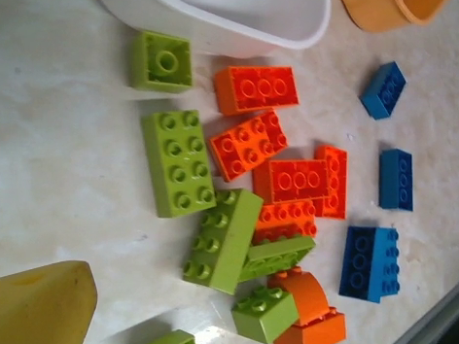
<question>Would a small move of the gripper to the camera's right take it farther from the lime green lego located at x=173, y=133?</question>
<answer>Yes</answer>
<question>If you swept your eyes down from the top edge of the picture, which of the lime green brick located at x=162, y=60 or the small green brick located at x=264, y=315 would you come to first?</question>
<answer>The lime green brick</answer>
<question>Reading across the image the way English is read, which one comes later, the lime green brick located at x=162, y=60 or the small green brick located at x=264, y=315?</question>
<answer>The small green brick</answer>
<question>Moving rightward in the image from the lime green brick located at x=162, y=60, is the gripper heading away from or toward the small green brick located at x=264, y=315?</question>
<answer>Toward</answer>
